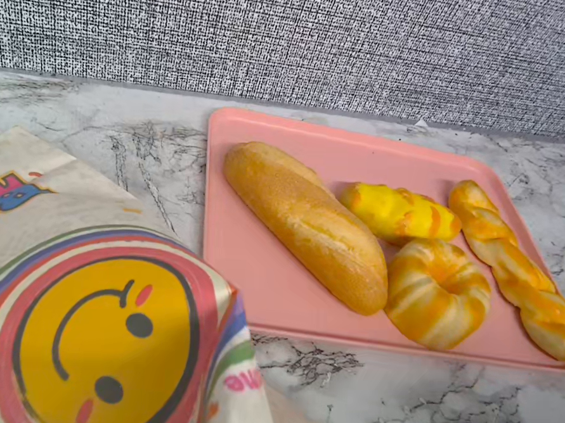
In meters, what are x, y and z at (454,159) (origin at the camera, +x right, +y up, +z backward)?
(0.216, 0.063, -0.610)

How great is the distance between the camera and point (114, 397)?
10.5cm

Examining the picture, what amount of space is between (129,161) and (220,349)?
0.352 meters

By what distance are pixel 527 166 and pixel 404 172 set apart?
8.60 inches

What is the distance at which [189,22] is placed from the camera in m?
0.493

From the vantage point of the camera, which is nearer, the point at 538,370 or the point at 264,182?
the point at 264,182

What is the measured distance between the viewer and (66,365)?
0.109 meters

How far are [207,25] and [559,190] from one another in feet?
1.696

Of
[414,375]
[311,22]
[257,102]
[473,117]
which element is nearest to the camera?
[414,375]

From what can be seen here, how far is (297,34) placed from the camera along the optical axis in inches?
21.34

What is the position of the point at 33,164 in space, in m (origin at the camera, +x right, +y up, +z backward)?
(-0.118, 0.021, -0.182)

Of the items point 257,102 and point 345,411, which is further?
point 257,102

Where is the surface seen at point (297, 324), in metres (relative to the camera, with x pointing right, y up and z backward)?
(0.010, -0.091, -0.372)

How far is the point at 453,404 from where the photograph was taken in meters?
0.387

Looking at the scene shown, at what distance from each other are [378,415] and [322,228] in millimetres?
146

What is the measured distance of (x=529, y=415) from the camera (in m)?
0.412

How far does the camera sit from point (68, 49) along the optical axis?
469mm

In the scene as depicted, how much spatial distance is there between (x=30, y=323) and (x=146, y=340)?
1.45 inches

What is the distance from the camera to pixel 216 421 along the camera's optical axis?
83 mm

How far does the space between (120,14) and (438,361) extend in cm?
46.7

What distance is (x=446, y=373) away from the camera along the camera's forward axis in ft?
1.325

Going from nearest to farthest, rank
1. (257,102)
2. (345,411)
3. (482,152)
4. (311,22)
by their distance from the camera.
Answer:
(345,411) → (311,22) → (257,102) → (482,152)
